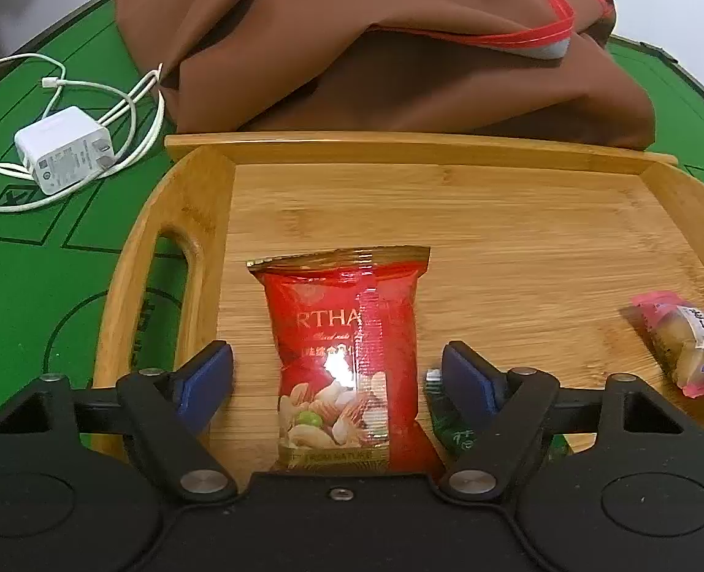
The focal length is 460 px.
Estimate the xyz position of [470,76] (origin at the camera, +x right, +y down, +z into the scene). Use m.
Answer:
(0.073, -0.125, 0.250)

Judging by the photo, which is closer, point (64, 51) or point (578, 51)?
point (578, 51)

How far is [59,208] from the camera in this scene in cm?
23.5

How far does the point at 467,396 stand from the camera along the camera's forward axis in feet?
0.41

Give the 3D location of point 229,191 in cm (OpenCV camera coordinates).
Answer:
(-6.7, -5.1, 23.9)

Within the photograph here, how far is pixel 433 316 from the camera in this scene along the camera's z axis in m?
0.20

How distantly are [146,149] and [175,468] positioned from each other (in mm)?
255

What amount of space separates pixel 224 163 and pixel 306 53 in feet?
0.25

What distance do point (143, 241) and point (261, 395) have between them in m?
0.08

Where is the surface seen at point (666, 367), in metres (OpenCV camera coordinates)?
(0.154, 0.044, 0.184)

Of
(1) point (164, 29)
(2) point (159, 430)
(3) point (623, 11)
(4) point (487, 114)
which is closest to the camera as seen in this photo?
(2) point (159, 430)

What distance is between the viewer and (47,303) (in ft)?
0.63

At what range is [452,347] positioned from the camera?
0.459 feet

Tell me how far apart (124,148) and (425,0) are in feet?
0.69

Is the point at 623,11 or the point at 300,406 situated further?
the point at 623,11

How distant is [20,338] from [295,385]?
0.15 m

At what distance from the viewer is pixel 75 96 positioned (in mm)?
326

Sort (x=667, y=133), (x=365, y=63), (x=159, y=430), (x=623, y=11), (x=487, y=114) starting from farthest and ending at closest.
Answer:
(x=623, y=11)
(x=667, y=133)
(x=487, y=114)
(x=365, y=63)
(x=159, y=430)

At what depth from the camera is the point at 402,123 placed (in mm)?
265

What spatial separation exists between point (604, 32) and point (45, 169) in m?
0.69

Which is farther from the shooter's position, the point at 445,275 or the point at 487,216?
the point at 487,216

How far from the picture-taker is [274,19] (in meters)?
0.22

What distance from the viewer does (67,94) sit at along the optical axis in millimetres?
327
